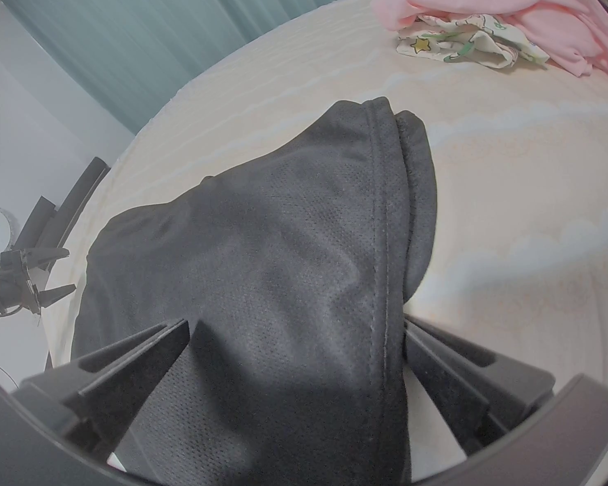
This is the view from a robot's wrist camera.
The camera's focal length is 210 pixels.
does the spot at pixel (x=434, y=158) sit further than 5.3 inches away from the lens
No

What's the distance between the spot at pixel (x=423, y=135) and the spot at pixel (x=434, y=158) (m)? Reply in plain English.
The actual distance between the spot at pixel (x=423, y=135) and the spot at pixel (x=434, y=158) is close to 0.016 metres.

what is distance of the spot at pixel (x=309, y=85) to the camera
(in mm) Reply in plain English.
In camera coordinates, the spot at pixel (x=309, y=85) has a depth of 202 millimetres.

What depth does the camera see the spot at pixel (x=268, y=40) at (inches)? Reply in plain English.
The spot at pixel (x=268, y=40) lies at roughly 20.8 inches from the camera.

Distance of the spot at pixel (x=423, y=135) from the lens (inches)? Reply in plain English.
The distance between the lens and the spot at pixel (x=423, y=135) is 4.1 inches.

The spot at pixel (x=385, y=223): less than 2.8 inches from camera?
No

